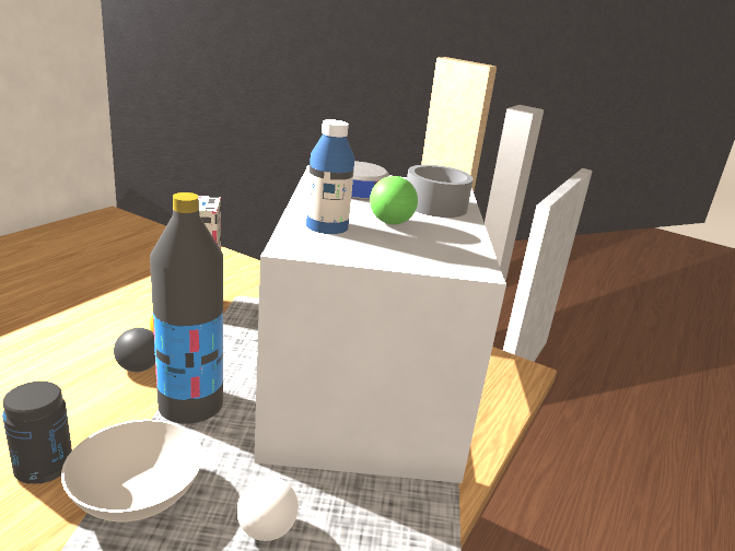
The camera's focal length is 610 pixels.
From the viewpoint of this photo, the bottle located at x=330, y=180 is 28 inches away.
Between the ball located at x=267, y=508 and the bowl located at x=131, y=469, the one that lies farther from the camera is the bowl.
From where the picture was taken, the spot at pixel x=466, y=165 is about 83 inches away.
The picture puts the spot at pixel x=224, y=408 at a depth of 35 inches.
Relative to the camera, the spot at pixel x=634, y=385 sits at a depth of 106 inches.
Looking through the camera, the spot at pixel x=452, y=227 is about 32 inches away.
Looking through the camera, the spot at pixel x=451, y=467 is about 31 inches away.
